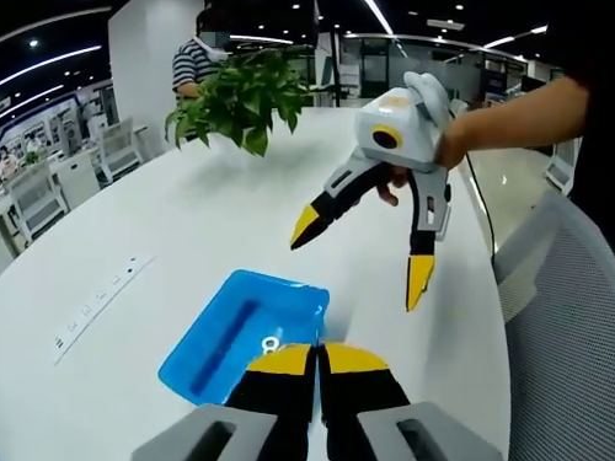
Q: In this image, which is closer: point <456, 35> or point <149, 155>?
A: Point <149, 155>
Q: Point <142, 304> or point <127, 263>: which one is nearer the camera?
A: Point <142, 304>
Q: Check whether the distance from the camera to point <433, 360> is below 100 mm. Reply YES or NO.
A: NO
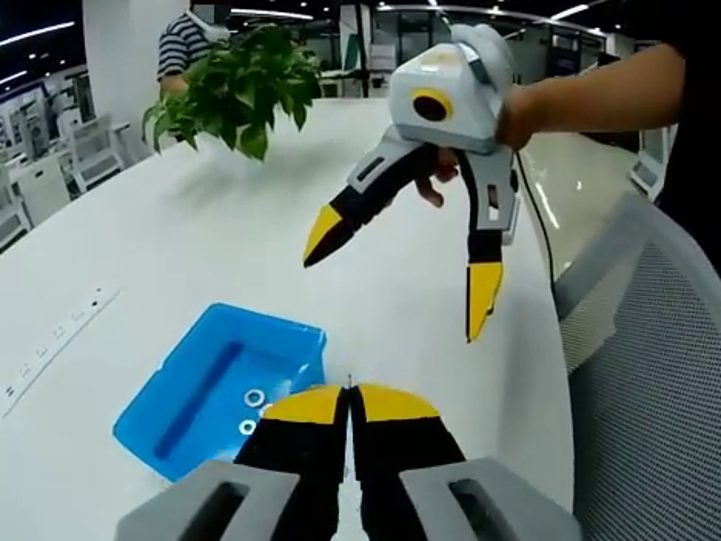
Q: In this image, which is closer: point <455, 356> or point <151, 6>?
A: Point <455, 356>
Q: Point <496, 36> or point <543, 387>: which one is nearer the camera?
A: Point <496, 36>
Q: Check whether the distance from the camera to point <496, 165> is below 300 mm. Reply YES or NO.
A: YES
